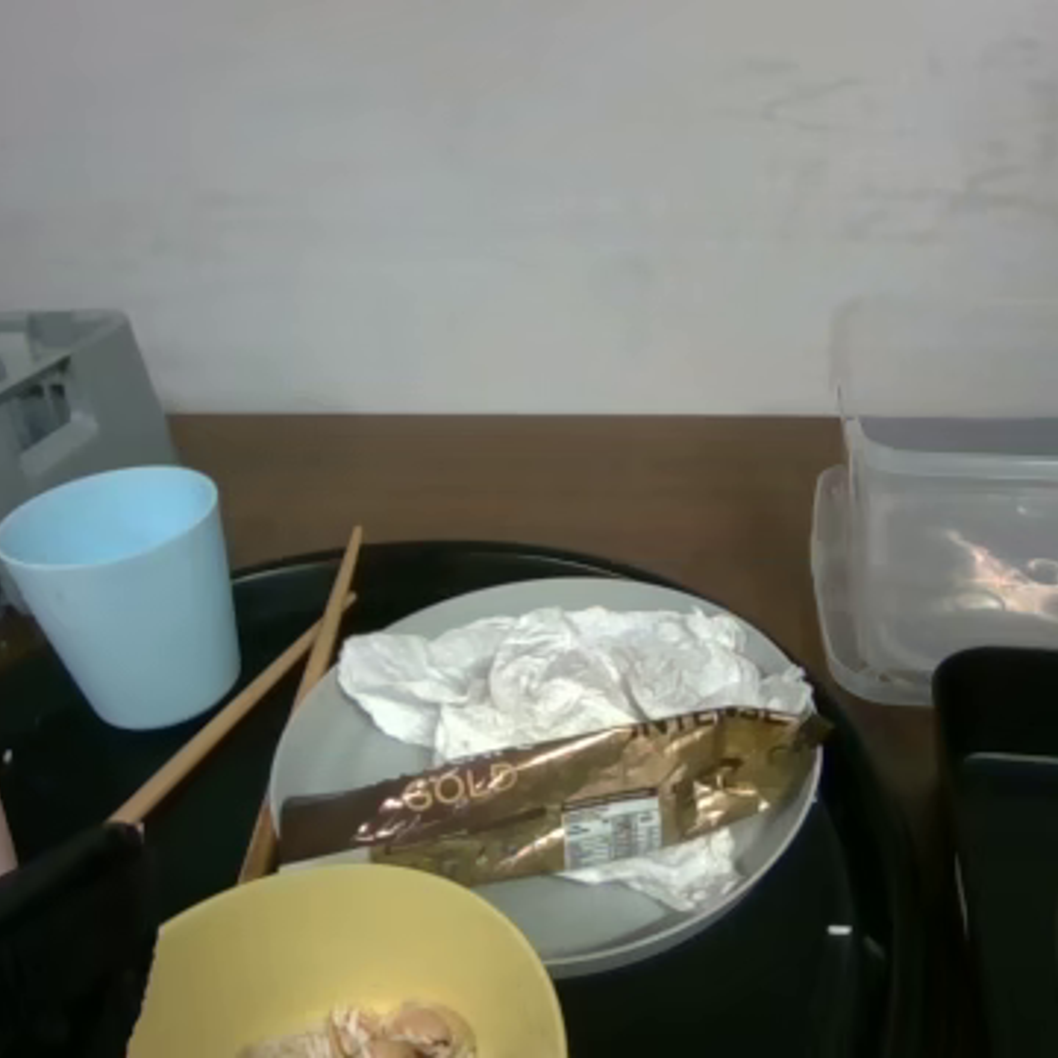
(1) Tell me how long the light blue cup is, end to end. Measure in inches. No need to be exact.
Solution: 4 in.
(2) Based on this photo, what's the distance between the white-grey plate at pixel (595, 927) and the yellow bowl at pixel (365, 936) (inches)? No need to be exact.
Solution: 3 in.
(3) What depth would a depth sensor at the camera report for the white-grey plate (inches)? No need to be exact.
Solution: 11 in.
